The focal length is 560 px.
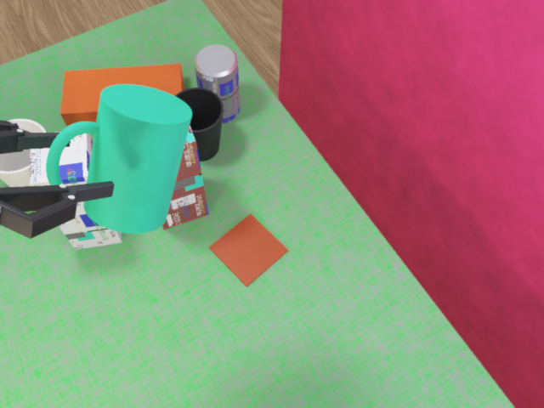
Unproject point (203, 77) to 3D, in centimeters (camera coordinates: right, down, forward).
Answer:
(-10.3, -19.0, 84.4)

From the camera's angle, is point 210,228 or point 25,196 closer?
point 25,196

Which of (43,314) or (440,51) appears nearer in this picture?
(43,314)

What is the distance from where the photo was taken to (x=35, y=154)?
2.231 ft

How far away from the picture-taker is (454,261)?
3.700 ft

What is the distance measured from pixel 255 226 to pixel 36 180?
317 mm

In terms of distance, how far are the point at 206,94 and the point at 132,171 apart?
1.398ft

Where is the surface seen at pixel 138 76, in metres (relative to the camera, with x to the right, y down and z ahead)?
(-0.221, -0.211, 0.926)

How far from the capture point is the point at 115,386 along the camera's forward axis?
73.4cm

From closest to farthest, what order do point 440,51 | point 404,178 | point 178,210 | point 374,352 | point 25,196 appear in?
point 25,196 < point 374,352 < point 178,210 < point 440,51 < point 404,178

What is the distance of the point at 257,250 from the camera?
32.51 inches

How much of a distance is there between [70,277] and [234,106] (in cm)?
36.4

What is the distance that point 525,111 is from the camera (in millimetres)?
773

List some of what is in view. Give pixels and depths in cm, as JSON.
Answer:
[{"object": "cup", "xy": [203, 118], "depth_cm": 90.1}, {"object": "tile", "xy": [248, 250], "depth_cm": 82.5}]

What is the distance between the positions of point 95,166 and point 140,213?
5.4 cm

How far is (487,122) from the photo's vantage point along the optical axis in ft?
2.79

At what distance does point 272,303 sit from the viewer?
2.597ft

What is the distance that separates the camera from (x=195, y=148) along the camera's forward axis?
699mm
